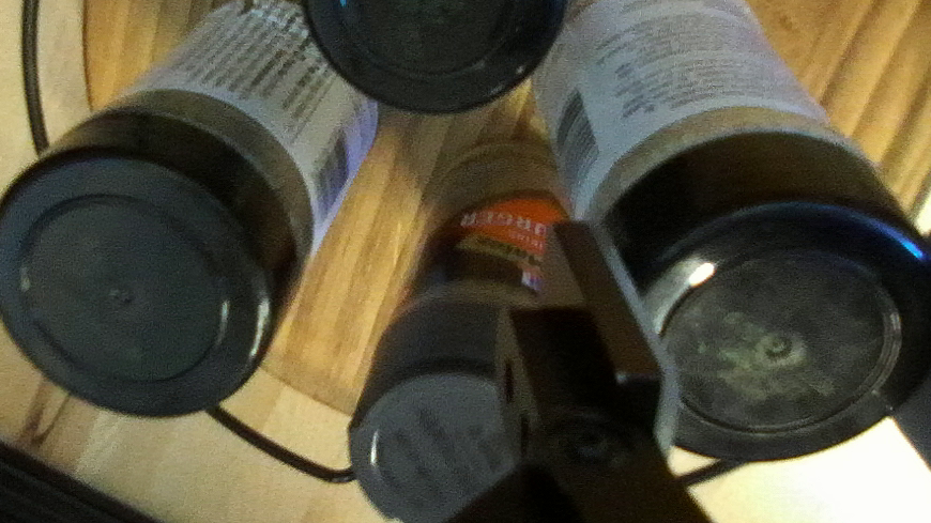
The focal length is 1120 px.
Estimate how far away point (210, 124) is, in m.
0.207
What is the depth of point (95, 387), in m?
0.210
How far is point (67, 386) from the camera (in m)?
0.211
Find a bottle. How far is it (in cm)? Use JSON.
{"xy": [156, 229], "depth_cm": 19.5}
